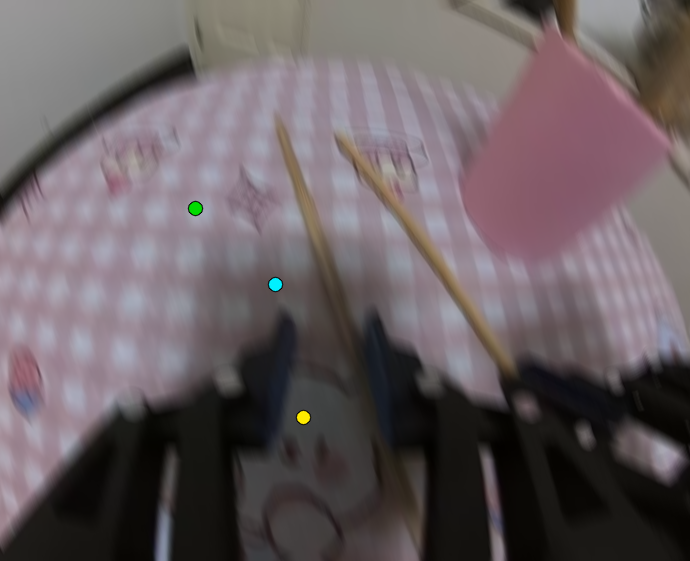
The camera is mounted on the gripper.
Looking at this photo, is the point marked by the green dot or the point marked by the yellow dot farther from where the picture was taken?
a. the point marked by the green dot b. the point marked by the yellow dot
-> a
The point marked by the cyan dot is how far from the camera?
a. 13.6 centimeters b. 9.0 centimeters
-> a
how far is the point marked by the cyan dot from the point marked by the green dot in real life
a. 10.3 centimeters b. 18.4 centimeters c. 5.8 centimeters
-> c
